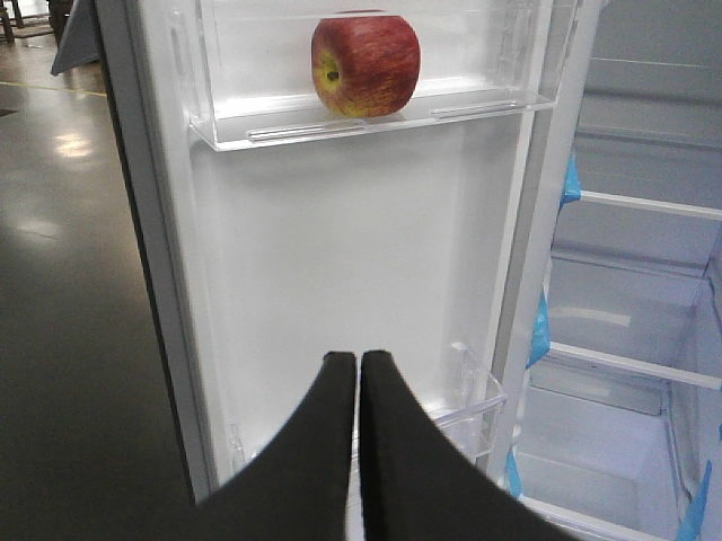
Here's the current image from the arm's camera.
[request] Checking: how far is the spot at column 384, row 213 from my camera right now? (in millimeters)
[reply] 502 mm
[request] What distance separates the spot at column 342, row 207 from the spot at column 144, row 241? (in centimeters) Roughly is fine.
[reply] 16 cm
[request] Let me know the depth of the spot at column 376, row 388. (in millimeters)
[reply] 98 mm
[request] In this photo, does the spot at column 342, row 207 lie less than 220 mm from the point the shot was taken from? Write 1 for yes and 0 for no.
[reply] 0
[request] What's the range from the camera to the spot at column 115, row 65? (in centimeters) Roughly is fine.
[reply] 35 cm
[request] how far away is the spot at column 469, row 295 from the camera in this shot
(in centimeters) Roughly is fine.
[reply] 58 cm
